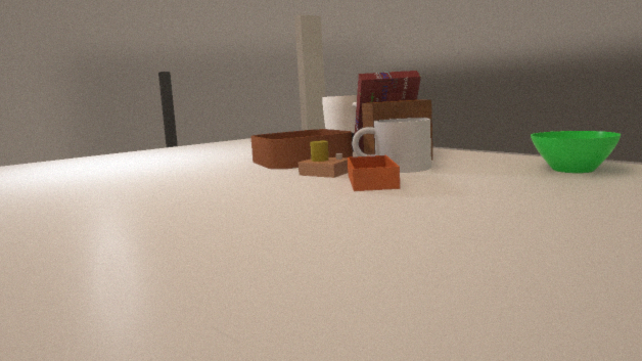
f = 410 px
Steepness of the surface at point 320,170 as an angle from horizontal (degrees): 90 degrees
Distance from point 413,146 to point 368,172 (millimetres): 134 mm
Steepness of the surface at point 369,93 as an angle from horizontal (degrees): 60 degrees
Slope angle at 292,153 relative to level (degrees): 90 degrees
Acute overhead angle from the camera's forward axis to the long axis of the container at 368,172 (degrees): 1 degree
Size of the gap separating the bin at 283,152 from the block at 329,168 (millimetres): 43 mm
